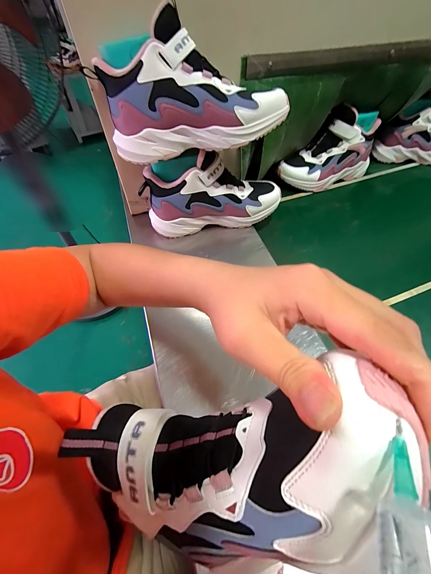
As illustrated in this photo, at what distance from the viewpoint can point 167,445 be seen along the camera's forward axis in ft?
0.565

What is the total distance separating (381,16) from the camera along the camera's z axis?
0.442 m

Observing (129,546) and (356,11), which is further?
(356,11)

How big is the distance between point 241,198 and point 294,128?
0.195m

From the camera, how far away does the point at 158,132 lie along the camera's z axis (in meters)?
0.346

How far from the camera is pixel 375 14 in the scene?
17.19 inches

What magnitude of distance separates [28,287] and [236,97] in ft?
1.073

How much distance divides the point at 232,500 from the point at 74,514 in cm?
18.2

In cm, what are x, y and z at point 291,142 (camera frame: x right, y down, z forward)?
(15.8, -30.7, 53.4)

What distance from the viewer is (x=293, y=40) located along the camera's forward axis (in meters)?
0.447

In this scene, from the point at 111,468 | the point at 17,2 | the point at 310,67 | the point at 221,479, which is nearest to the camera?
the point at 221,479

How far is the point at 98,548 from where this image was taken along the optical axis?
10.17 inches

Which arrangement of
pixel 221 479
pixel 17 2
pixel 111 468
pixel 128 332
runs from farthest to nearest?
1. pixel 128 332
2. pixel 17 2
3. pixel 111 468
4. pixel 221 479

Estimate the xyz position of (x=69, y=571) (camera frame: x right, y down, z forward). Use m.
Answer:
(-0.112, 0.218, 0.213)

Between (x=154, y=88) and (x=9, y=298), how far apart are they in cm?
29.2

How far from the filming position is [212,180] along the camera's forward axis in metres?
0.424

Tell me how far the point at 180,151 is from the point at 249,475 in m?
0.378

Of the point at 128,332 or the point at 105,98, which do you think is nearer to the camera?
the point at 105,98

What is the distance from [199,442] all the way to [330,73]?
571 millimetres

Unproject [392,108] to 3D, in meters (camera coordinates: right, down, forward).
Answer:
(0.393, -0.400, 0.559)

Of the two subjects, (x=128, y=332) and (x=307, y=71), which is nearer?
(x=307, y=71)

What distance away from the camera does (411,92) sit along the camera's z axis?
20.52 inches

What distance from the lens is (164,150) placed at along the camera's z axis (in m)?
0.359
